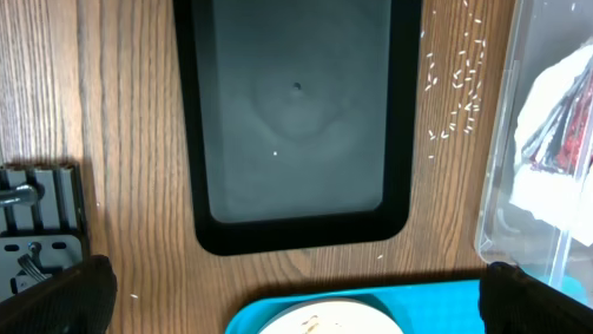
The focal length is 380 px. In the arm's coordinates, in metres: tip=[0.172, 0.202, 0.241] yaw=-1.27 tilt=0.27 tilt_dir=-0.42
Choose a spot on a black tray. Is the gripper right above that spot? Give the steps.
Black tray: pixel (296, 0)
Where the gripper would land: (247, 108)
Error right in the image ≈ 0.041 m
Error up in the image ≈ 0.090 m
Image right, in the arm's axes = (cos(yaw), sin(yaw)) = (cos(-1.27), sin(-1.27)) = (0.296, -0.955)
Image up, in the arm's axes = (-sin(yaw), cos(yaw)) = (0.955, 0.296)
Move = error right × image right + error up × image up = 0.041 × (0.296, -0.955) + 0.090 × (0.955, 0.296) = (0.098, -0.013) m
New position = tip + move = (0.172, 0.202) + (0.098, -0.013) = (0.270, 0.189) m
Length of the move = √(0.098² + (-0.013)²) = 0.099 m
Lined up (within 0.02 m)? 0.099 ≥ 0.02, so no
